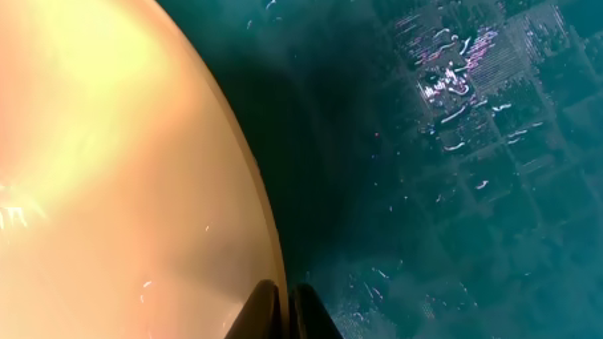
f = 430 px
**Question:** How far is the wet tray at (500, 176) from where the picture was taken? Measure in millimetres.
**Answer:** 111 mm.

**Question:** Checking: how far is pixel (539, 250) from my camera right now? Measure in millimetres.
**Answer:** 113 mm.

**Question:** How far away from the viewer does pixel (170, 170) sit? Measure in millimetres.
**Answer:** 114 mm.

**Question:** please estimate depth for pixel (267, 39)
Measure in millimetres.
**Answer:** 113 mm.

